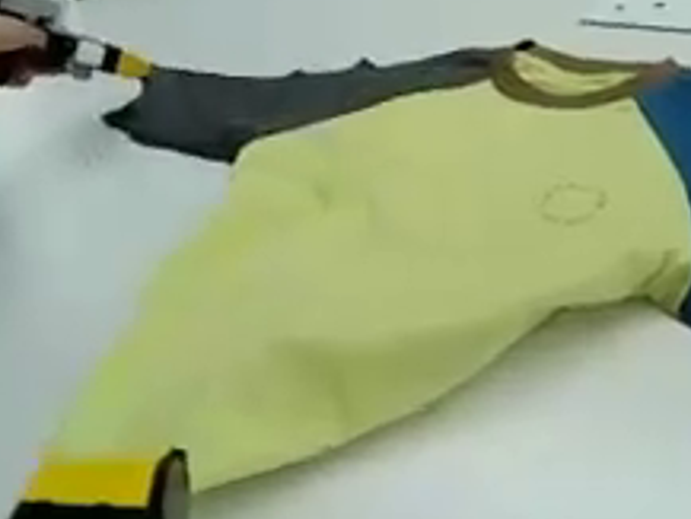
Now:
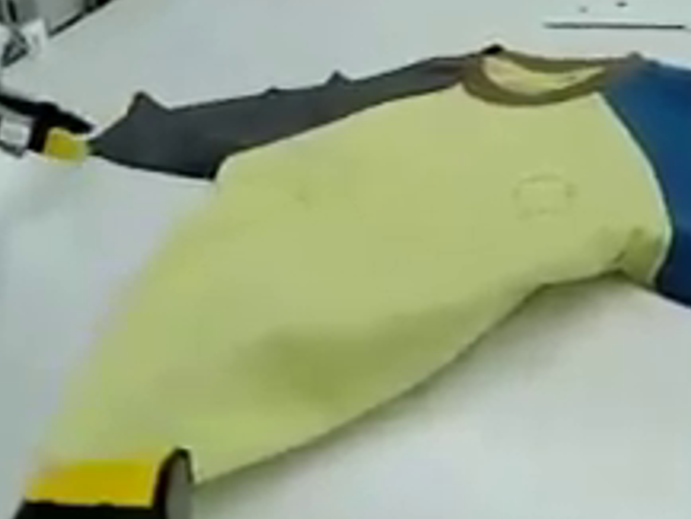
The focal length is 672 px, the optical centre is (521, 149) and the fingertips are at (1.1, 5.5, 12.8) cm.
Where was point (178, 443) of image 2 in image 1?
[176, 443]
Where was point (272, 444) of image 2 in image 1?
[284, 452]
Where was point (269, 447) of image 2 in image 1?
[281, 456]
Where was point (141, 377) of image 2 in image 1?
[150, 373]
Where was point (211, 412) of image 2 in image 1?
[223, 414]
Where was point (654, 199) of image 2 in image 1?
[684, 218]
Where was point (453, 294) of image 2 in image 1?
[473, 309]
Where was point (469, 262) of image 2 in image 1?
[490, 275]
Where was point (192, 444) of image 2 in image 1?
[190, 445]
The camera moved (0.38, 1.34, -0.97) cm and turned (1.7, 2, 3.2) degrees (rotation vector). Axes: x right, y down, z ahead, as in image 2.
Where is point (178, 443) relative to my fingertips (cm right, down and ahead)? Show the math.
Match in image 1: (176, 443)
Lens distortion: too large to triangulate
Depth by eye ≈ 21.7 cm
Right of the camera ≈ -13.2 cm
Down from the camera ≈ 11.4 cm
From the fingertips = (right, down, depth) − fingertips = (-13.2, 11.4, 21.7) − (1.1, 5.5, 12.8) = (-14.3, 5.9, 8.9) cm
Would closing now pinch that exact spot? no
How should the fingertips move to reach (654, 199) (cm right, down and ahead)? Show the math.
Match in image 1: (684, 218)
Lens distortion: small
Corrected for the turn = (684, 218) rotated by (-1.7, -2, -3.2) degrees = (664, 229)
Parallax in y = 229 − 199 = 30 px
Pixels from centre = 229 − 149 = 80 px
Depth = (focal length × move down − pixels from centre × move ahead) / parallax = (672 × 1.34 − 80 × (-0.97)) / 30 = (900.48 − (-77.6)) / 30 = 978.08 / 30 = 32.6 cm
Right of the camera ≈ 6.6 cm
Down from the camera ≈ 2.5 cm
From the fingertips = (right, down, depth) − fingertips = (6.6, 2.5, 32.6) − (1.1, 5.5, 12.8) = (5.5, -3.0, 19.8) cm
Would closing now pinch that exact spot? no
